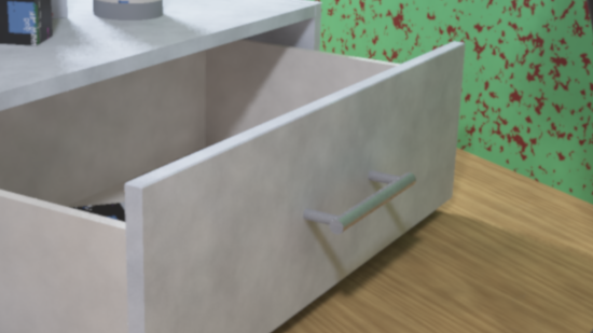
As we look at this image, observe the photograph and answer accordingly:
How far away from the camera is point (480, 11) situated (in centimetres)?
117.2

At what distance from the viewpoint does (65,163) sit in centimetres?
96.7

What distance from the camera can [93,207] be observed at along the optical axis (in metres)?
0.941

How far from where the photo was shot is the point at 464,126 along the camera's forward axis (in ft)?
4.008

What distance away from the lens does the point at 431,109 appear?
94.7cm

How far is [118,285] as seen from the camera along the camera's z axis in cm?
62.9

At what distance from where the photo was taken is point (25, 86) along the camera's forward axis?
29.02 inches

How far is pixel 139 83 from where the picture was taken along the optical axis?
1039 mm

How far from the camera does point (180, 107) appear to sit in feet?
3.626
